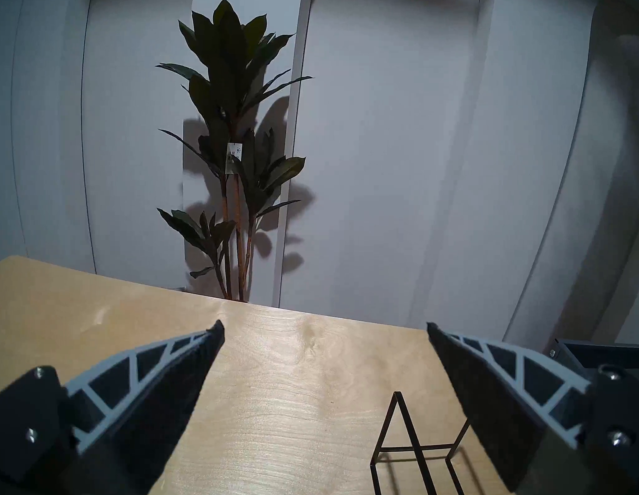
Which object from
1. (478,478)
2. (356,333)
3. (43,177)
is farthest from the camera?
(43,177)

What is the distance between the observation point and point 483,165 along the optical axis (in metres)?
1.278

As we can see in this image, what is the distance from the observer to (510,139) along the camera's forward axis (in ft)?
4.017

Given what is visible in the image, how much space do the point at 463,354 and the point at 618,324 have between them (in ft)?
7.489

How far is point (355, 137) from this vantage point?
148.9 centimetres

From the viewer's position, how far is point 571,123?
1.157 m

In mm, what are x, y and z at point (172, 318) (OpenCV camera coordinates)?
(-292, 140, 589)

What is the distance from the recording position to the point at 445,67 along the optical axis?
1320mm

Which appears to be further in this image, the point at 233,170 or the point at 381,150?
the point at 381,150

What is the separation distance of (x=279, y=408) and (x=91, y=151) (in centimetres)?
196.4

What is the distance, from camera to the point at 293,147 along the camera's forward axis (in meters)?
1.543

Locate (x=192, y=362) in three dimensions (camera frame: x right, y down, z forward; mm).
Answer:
(-40, 36, 92)

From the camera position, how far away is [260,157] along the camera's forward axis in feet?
4.350

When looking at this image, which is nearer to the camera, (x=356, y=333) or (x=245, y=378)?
(x=245, y=378)

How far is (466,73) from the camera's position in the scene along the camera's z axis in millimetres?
1314

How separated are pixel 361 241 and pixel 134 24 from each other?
67.14 inches

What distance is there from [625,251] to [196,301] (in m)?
2.279
